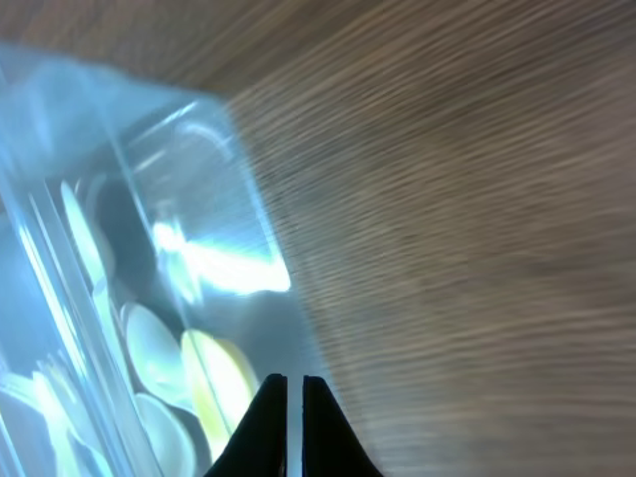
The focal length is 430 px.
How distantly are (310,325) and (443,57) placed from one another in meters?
0.11

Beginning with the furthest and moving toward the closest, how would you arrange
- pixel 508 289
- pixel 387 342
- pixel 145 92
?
pixel 145 92
pixel 387 342
pixel 508 289

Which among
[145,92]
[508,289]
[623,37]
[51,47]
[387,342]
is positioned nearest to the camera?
[623,37]

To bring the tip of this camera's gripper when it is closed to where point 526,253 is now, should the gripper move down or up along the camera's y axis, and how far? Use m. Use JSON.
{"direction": "up", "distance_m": 0.030}

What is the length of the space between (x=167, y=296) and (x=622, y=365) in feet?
0.58

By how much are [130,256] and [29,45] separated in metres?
0.12

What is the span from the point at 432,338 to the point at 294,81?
105 mm

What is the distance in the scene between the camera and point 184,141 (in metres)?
0.18

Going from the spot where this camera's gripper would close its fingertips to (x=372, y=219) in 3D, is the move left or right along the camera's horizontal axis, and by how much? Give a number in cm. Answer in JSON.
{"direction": "right", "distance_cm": 2.5}

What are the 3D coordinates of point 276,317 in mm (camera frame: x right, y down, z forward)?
(-18, 33, 180)

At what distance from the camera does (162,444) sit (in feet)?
0.69

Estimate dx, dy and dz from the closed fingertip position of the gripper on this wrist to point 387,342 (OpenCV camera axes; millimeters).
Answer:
(31, 4, 67)

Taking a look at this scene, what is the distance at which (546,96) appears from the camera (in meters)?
0.13

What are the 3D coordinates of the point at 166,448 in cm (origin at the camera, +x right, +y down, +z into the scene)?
(-7.6, 10.5, 21.0)

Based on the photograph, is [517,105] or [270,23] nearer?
[517,105]

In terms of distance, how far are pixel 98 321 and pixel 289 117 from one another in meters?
0.15

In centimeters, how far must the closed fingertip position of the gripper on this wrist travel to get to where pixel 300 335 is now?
8.3

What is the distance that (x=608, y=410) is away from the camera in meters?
0.14

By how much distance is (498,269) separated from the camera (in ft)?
0.46

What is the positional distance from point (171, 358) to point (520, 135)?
17.1cm

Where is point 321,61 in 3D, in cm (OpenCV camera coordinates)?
(0.1, -6.2, 15.1)

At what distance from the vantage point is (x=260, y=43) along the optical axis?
0.16m

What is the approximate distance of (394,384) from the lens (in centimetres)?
16.4

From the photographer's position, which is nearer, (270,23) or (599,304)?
(599,304)

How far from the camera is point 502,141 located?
133 mm

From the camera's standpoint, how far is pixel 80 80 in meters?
0.20
